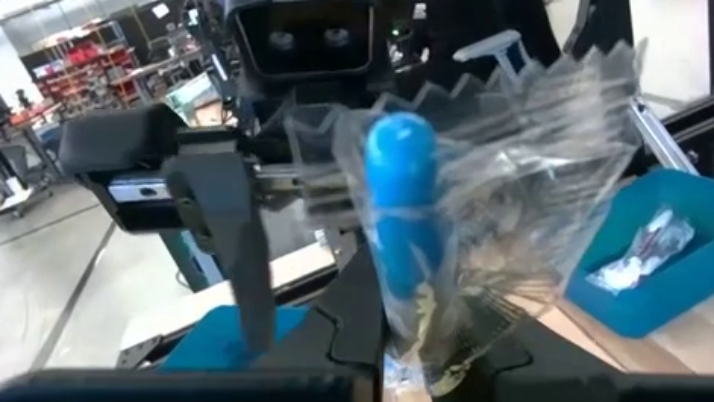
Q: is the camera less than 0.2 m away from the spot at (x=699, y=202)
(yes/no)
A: No
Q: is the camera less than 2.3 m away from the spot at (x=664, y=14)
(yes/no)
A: No
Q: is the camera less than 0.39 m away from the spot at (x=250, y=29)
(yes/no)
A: Yes
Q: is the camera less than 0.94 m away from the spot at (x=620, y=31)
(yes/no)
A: Yes
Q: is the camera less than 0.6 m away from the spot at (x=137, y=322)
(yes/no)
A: No
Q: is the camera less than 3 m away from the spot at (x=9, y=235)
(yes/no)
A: No
